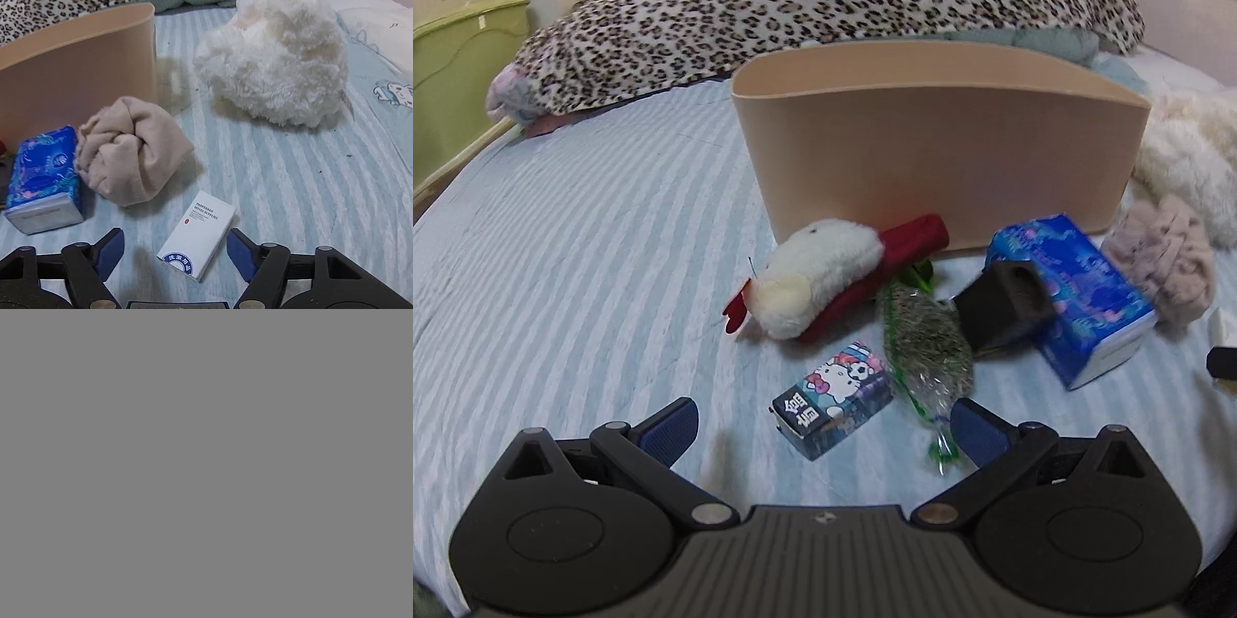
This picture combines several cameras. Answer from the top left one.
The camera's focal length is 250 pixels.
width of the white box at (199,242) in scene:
0.03 m
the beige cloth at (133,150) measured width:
0.08 m
